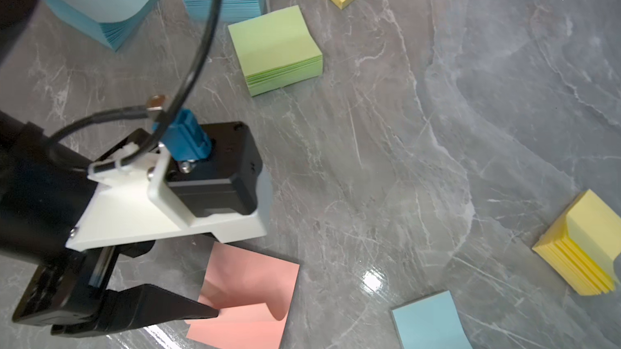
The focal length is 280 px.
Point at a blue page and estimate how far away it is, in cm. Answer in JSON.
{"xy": [433, 337], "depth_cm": 22.6}
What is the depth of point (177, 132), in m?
0.096
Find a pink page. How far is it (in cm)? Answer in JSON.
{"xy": [250, 281], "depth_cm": 23.7}
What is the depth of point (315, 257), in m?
0.247
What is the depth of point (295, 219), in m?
0.254
